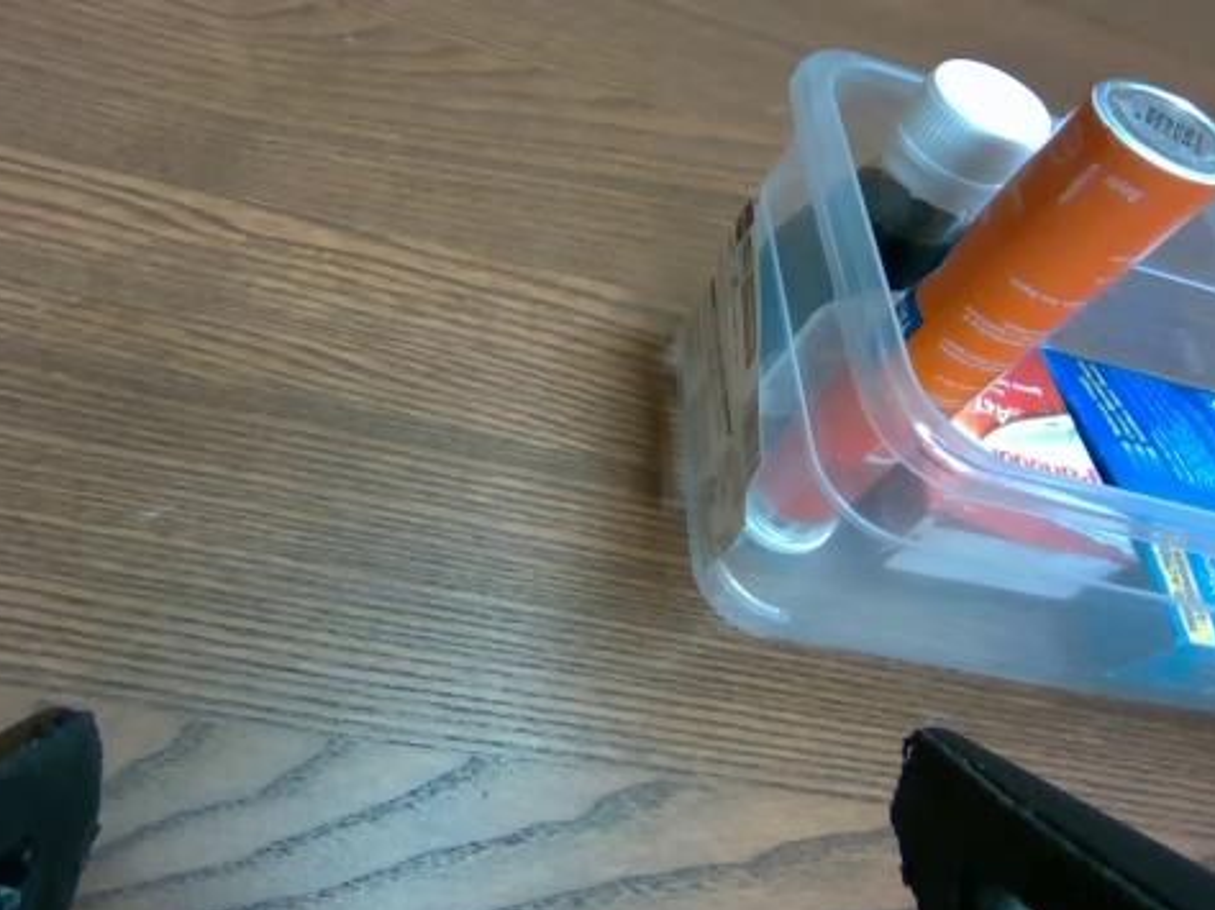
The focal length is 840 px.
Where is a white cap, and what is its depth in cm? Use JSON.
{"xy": [972, 129], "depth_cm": 18.0}
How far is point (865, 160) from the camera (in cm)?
22.7
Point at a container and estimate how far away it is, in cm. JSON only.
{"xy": [916, 588], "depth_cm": 19.2}
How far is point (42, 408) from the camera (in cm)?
20.9
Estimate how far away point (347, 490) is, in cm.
22.1
